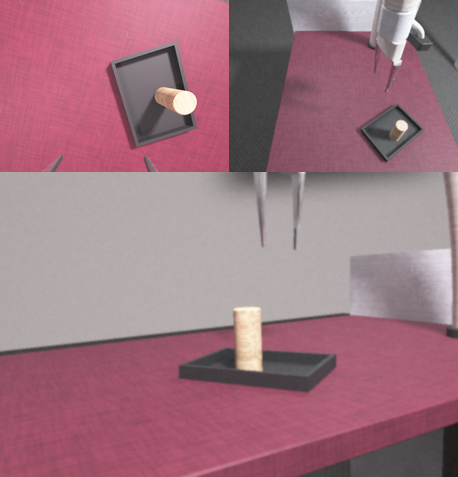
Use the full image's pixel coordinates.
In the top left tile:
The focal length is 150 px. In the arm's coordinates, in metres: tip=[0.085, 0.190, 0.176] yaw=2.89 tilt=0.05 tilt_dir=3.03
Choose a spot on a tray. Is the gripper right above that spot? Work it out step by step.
Tray: at (144, 89)
Spot straight below the gripper: (105, 112)
Offset right in the picture ≈ 0.081 m
Offset up in the picture ≈ 0.052 m
Picture right, in the arm's axes = (cos(yaw), sin(yaw)) = (cos(2.89), sin(2.89)) = (-0.969, 0.249)
Picture up, in the arm's axes = (-sin(yaw), cos(yaw)) = (-0.249, -0.969)
Move = offset right × picture right + offset up × picture up = 0.081 × (-0.969, 0.249) + 0.052 × (-0.249, -0.969) = (-0.091, -0.030) m
Target = tip + move = (0.085, 0.190) + (-0.091, -0.030) = (-0.006, 0.160) m
Length of the move = √((-0.091)² + (-0.030)²) = 0.096 m
Lined up (within 0.02 m)? 0.096 ≥ 0.02, so no
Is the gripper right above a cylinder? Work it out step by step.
Cylinder: at (176, 100)
Spot straight below the gripper: (105, 112)
Offset right in the picture ≈ 0.108 m
Offset up in the picture ≈ 0.042 m
Picture right, in the arm's axes = (cos(yaw), sin(yaw)) = (cos(2.89), sin(2.89)) = (-0.969, 0.249)
Picture up, in the arm's axes = (-sin(yaw), cos(yaw)) = (-0.249, -0.969)
Move = offset right × picture right + offset up × picture up = 0.108 × (-0.969, 0.249) + 0.042 × (-0.249, -0.969) = (-0.115, -0.014) m
Target = tip + move = (0.085, 0.190) + (-0.115, -0.014) = (-0.030, 0.176) m
Length of the move = √((-0.115)² + (-0.014)²) = 0.116 m
Lined up (within 0.02 m)? 0.116 ≥ 0.02, so no
